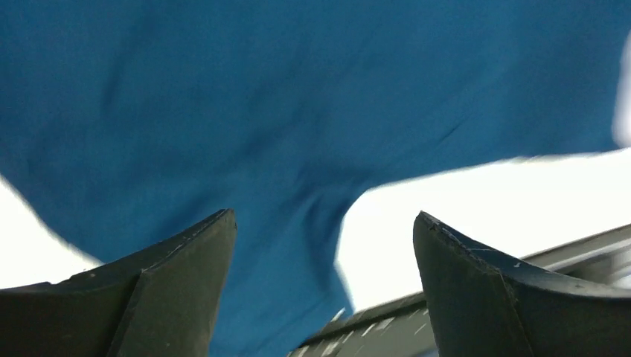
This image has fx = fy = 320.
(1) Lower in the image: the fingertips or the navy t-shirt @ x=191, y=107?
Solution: In the image, the fingertips appear lower than the navy t-shirt @ x=191, y=107.
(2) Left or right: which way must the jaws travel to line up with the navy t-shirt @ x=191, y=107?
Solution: Should be left.
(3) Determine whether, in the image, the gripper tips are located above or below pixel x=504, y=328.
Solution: The gripper tips appear above pixel x=504, y=328 in the image.
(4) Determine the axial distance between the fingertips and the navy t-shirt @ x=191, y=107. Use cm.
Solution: 10.6 cm more.
